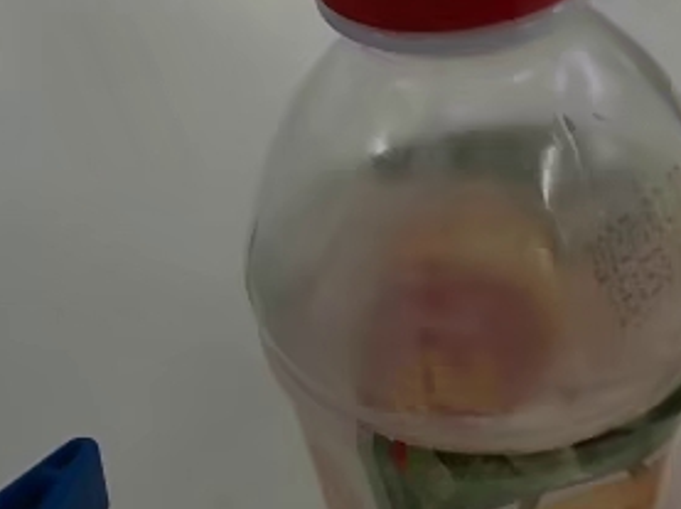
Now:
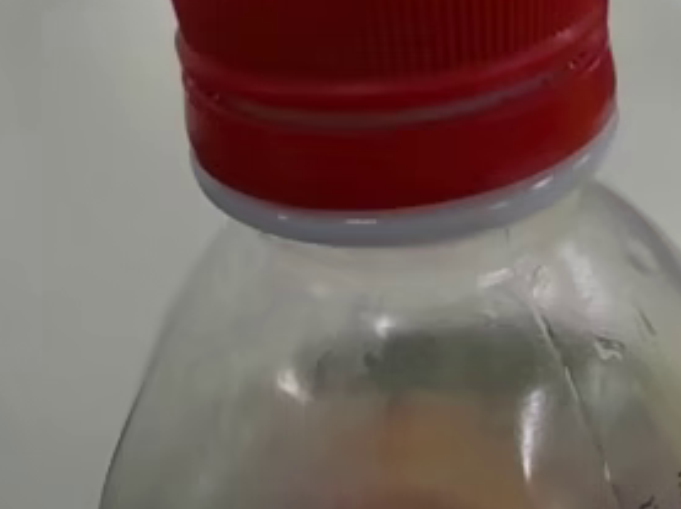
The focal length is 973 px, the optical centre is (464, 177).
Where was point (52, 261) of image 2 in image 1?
[93, 148]
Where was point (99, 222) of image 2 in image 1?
[133, 114]
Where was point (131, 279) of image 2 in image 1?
[166, 162]
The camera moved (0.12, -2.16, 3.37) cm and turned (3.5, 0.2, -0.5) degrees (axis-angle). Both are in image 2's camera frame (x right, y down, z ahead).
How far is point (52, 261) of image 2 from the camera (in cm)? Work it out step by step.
In image 1: (93, 148)
Lens distortion: small
Without the rotation = (93, 148) rotated by (-3.5, -0.2, 0.5) degrees = (89, 204)
Disparity in y = 204 - 261 = -57 px
Pixels from centre = 204 - 177 = 27 px
Depth = (focal length · move down - pixels from centre · move ahead) / disparity = (973 · (-2.16) - 27 · 3.37) / (-57) = (-2101.68 - 90.99) / (-57) = -2192.67 / (-57) = 38.5 cm
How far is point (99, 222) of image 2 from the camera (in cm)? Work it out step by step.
In image 1: (133, 114)
Lens distortion: small
Without the rotation = (133, 114) rotated by (-3.5, -0.2, 0.5) degrees = (130, 171)
Disparity in y = 171 - 222 = -51 px
Pixels from centre = 171 - 177 = -6 px
Depth = (focal length · move down - pixels from centre · move ahead) / disparity = (973 · (-2.16) - (-6) · 3.37) / (-51) = (-2101.68 - (-20.22)) / (-51) = -2081.46 / (-51) = 40.8 cm
